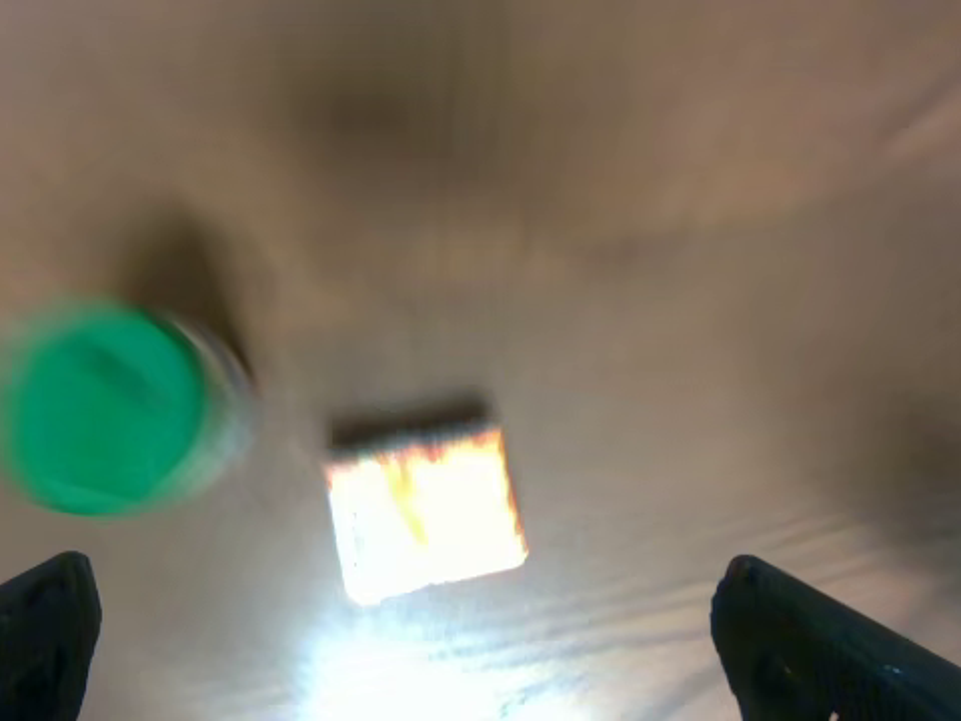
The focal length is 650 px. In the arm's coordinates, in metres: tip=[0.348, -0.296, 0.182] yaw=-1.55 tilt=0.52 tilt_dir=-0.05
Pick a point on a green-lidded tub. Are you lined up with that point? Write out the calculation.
Green-lidded tub: pixel (99, 407)
Where the gripper would land: (379, 465)
Gap right in the picture ~ -0.089 m
Gap up in the picture ~ 0.025 m
Picture right, in the arm's axes = (cos(yaw), sin(yaw)) = (cos(-1.55), sin(-1.55)) = (0.021, -1.000)
Picture up, in the arm's axes = (-sin(yaw), cos(yaw)) = (1.000, 0.021)
Move = gap right * picture right + gap up * picture up = -0.089 * (0.021, -1.000) + 0.025 * (1.000, 0.021) = (0.023, 0.090) m
Target = tip + move = (0.348, -0.296) + (0.023, 0.090) = (0.371, -0.206) m
Length of the move = sqrt(0.023**2 + 0.090**2) = 0.093 m
Lined up (within 0.02 m)? 0.093 >= 0.02, so no
